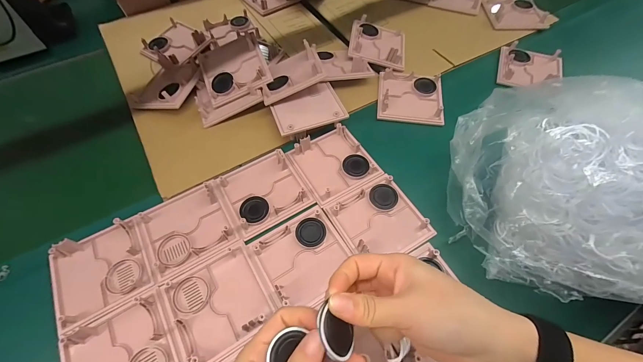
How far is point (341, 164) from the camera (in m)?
0.41
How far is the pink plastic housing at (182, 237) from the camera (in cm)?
37.5
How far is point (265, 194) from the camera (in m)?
0.40
